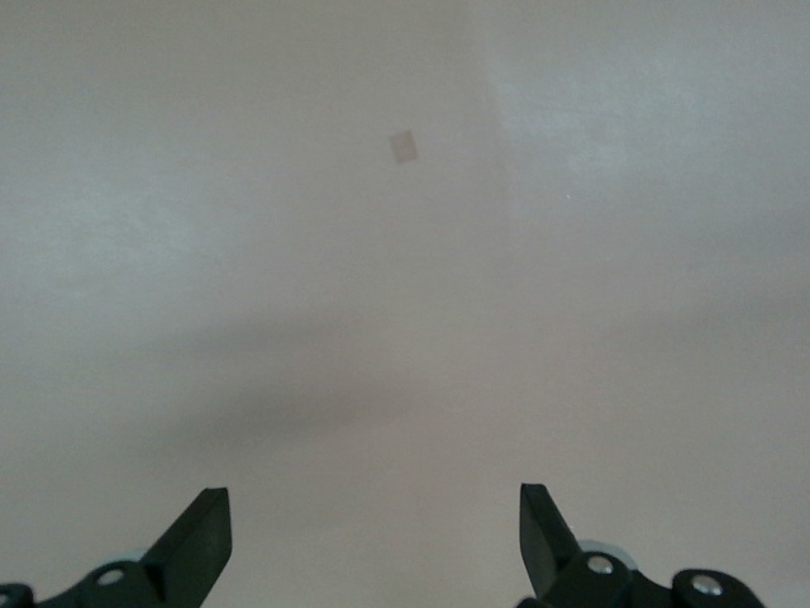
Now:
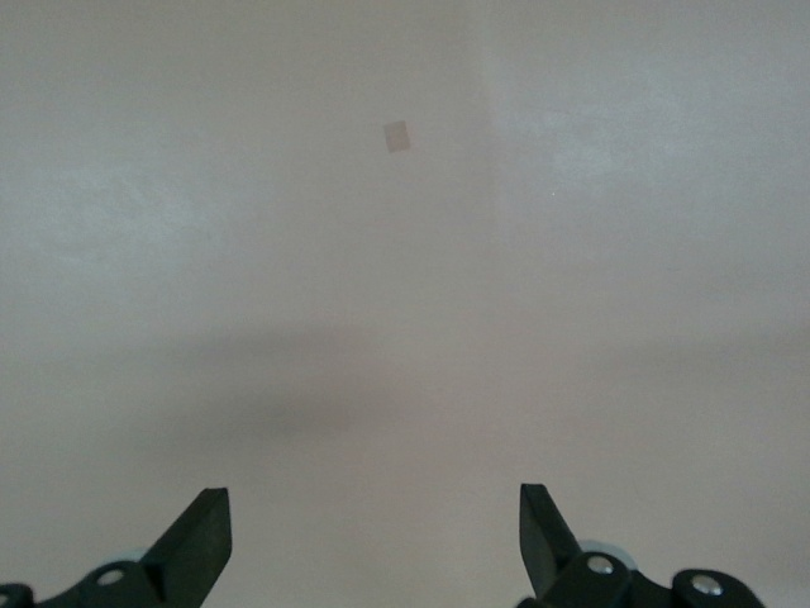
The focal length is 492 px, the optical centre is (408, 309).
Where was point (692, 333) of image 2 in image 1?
[719, 331]
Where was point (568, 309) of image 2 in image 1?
[590, 314]
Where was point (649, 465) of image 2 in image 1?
[681, 467]
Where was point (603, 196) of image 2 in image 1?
[620, 196]
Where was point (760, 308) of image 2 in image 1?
[787, 300]
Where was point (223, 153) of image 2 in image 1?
[225, 175]
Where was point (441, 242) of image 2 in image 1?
[455, 253]
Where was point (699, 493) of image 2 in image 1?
[733, 492]
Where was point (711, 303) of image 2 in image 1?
[737, 298]
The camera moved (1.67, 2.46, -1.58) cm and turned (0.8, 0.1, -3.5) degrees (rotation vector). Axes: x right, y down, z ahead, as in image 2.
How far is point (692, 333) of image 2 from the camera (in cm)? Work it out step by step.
Same point in image 1: (719, 331)
Lens distortion: small
Corrected for the turn = (719, 331) rotated by (-0.8, -0.1, 3.5) degrees = (716, 357)
Shift in x = 716 - 692 = 24 px
Pixels from centre = 716 - 408 = 308 px
Depth = (focal length · move right - pixels from centre · move ahead) / shift = (492 · 1.67 - 308 · (-1.58)) / 24 = (821.64 - (-486.64)) / 24 = 1308.28 / 24 = 54.5 cm
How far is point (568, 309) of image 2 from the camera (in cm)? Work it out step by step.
Same point in image 1: (590, 314)
Lens distortion: small
Corrected for the turn = (590, 314) rotated by (-0.8, -0.1, 3.5) degrees = (588, 332)
Shift in y = 332 - 309 = 23 px
Pixels from centre = 332 - 309 = 23 px
Depth = (focal length · move down - pixels from centre · move ahead) / shift = (492 · 2.46 - 23 · (-1.58)) / 23 = (1210.32 - (-36.34)) / 23 = 1246.66 / 23 = 54.2 cm
